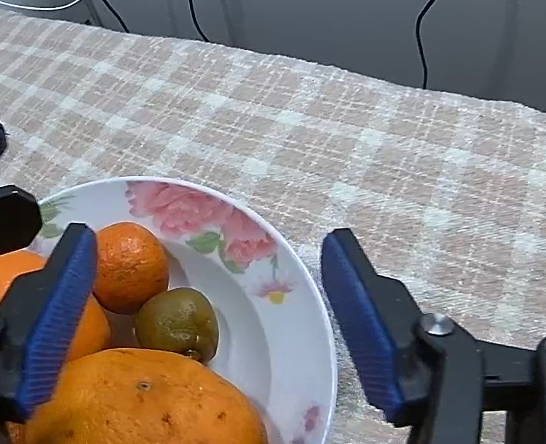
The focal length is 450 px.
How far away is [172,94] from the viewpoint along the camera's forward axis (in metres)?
0.271

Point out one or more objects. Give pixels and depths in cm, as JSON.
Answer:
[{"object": "white floral bowl", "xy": [317, 316], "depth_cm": 15.9}, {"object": "green-brown fruit", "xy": [176, 324], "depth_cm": 16.2}]

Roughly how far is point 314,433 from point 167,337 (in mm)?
64

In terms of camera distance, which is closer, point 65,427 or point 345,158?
point 65,427

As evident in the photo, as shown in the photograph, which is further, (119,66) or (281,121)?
(119,66)

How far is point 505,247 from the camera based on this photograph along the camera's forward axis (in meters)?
0.192

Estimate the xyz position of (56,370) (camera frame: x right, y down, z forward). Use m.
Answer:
(-0.043, 0.033, 0.083)

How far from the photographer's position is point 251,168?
0.234m

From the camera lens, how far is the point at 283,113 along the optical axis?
0.823ft

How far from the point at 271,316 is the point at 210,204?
55 millimetres

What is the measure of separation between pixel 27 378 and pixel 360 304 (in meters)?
0.067

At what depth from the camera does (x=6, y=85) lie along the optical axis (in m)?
0.302

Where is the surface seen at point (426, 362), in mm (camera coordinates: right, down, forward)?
(29, 27, 77)

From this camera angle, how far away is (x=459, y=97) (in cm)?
24.2

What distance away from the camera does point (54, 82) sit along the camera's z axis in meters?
0.291

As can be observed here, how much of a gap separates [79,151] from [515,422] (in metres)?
0.261

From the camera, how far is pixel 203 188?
19.1 centimetres

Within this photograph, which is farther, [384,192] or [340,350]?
[384,192]
